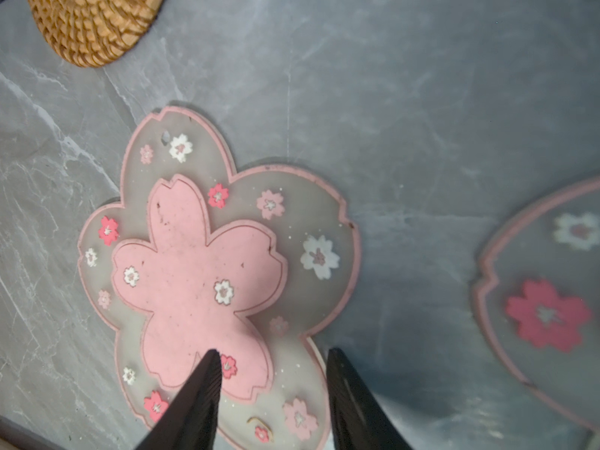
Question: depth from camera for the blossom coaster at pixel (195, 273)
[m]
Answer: about 0.114 m

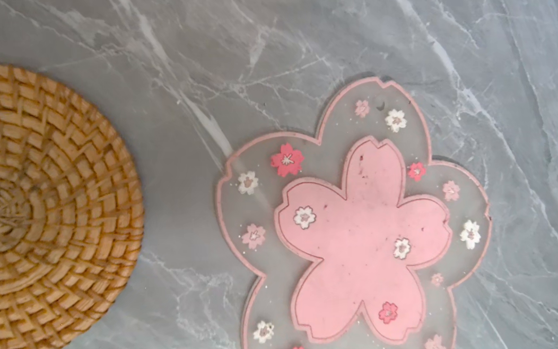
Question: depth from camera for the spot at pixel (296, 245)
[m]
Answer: about 0.171 m

